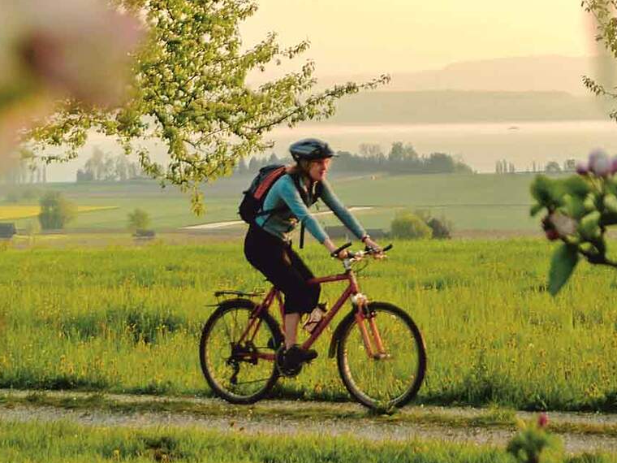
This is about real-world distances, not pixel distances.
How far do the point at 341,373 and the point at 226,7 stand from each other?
655 cm

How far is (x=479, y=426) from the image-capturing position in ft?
30.4

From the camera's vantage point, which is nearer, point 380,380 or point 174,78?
point 380,380

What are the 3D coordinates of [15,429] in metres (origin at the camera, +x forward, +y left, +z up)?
(9.21, 2.37, -1.60)

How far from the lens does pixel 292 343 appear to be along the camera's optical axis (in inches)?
402

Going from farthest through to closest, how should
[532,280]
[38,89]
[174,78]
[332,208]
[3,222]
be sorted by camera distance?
[3,222]
[532,280]
[174,78]
[332,208]
[38,89]

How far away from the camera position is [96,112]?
51 cm

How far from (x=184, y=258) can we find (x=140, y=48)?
25.6 metres

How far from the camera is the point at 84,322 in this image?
48.3ft

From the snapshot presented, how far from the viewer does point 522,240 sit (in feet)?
93.5

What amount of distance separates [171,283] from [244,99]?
22.1 ft

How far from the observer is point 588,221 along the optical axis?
2.74 metres

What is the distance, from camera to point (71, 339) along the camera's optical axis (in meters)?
13.8

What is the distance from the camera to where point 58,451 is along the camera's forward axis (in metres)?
8.52

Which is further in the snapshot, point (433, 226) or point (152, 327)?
point (433, 226)

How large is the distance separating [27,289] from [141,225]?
110ft

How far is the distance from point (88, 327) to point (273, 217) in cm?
547

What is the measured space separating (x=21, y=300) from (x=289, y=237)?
830 centimetres

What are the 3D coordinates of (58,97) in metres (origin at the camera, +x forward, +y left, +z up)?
(0.46, 0.10, 0.05)

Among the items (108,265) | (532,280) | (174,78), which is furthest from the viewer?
(108,265)

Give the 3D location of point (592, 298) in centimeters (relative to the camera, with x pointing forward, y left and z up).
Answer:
(1690, -422, -100)

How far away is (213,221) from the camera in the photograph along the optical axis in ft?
170
